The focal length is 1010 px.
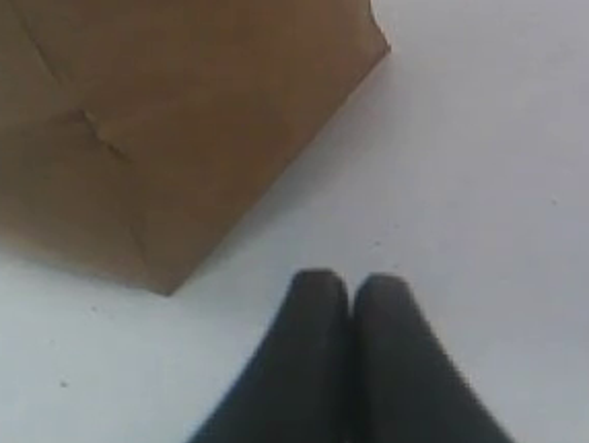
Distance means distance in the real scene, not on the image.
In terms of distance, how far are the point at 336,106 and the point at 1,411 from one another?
16.2cm

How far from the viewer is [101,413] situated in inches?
13.06

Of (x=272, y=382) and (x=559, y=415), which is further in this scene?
(x=559, y=415)

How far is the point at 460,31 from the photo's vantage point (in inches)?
16.54

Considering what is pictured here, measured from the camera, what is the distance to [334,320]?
0.347ft

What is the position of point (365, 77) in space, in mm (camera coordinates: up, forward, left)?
(59, 411, -29)

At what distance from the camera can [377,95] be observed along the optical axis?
40.4 cm

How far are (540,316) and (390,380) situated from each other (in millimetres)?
233

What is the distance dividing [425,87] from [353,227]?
7.6 cm

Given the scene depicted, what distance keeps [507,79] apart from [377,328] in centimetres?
30.6

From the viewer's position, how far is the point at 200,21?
0.310 metres

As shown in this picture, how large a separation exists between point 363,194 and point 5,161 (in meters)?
0.124

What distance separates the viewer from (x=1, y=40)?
282 millimetres

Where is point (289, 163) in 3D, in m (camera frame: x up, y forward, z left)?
(0.022, 0.386, 0.002)

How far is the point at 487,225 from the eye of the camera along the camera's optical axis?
345mm

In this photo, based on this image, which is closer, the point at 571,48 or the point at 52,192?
the point at 52,192

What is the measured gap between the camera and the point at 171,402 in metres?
0.328

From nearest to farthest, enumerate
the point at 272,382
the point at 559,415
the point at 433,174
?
the point at 272,382 → the point at 559,415 → the point at 433,174

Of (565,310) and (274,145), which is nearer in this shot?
(565,310)

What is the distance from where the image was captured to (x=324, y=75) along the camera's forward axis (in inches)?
15.03

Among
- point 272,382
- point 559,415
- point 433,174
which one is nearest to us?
point 272,382

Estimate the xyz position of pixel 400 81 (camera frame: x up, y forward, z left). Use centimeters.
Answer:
(5.6, 40.7, -4.3)
